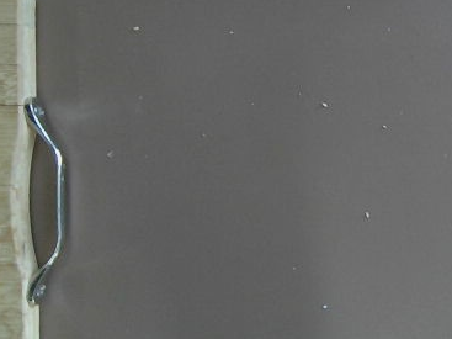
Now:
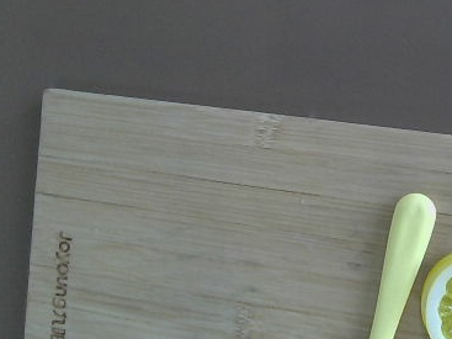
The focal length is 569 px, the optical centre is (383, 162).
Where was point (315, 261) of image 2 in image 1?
out of view
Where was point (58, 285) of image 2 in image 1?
out of view
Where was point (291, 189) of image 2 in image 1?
out of view
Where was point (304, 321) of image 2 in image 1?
out of view
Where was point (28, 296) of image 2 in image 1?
out of view
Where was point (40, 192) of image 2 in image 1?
out of view
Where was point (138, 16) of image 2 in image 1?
out of view
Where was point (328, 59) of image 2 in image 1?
out of view
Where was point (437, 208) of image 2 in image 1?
out of view
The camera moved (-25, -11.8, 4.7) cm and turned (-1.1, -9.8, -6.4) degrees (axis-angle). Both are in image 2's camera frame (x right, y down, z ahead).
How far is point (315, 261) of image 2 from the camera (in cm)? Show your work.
In image 1: out of view, so can't triangulate
Depth by eye ≈ 32.4 cm
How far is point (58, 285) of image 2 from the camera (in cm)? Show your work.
In image 1: out of view, so can't triangulate
Depth by eye ≈ 35.1 cm
